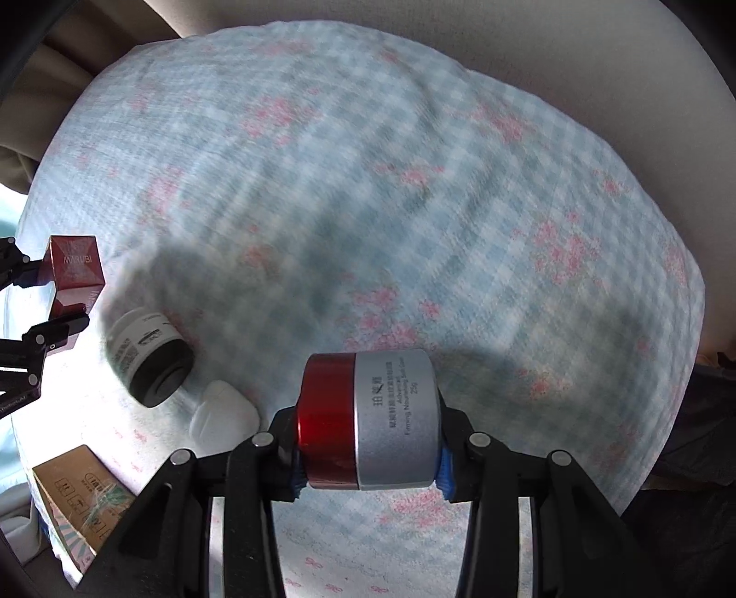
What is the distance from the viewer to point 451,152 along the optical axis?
0.470ft

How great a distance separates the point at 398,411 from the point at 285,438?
3.7 cm

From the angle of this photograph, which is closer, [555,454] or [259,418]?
[555,454]

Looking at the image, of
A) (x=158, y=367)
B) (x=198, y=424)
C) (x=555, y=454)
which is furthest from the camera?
(x=198, y=424)

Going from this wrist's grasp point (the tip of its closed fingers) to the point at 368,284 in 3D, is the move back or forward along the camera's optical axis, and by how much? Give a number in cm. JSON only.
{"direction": "forward", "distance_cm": 1.9}

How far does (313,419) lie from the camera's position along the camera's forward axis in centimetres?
8.4

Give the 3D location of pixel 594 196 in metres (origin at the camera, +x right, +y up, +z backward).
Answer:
(0.157, 0.082, -0.136)

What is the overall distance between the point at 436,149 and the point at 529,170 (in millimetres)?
61

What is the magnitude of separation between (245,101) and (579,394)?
1.000ft

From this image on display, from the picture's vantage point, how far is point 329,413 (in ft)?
0.280

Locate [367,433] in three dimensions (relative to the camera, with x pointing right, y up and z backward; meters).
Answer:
(0.000, -0.037, -0.083)

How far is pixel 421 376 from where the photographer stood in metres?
0.093

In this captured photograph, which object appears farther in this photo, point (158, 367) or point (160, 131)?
point (160, 131)

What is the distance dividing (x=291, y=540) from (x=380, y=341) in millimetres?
171

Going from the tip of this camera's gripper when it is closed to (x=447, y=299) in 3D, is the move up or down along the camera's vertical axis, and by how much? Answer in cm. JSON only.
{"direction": "up", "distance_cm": 4.4}

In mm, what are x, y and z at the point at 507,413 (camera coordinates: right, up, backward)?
(79, -57, -140)

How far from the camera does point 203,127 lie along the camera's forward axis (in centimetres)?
15.1

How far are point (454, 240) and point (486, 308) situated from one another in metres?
0.041

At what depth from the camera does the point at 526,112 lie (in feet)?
0.468

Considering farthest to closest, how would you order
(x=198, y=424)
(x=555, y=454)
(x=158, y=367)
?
(x=198, y=424) > (x=158, y=367) > (x=555, y=454)

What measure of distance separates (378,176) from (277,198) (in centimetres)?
6.0

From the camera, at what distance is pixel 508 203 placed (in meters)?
0.141

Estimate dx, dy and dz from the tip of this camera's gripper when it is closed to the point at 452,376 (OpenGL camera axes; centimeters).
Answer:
(4.4, 0.3, -1.5)

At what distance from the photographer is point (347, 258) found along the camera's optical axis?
0.149 metres

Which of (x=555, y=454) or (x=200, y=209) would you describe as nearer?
(x=555, y=454)

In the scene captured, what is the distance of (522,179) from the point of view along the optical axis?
0.140 meters

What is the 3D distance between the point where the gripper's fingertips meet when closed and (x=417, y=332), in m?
0.040
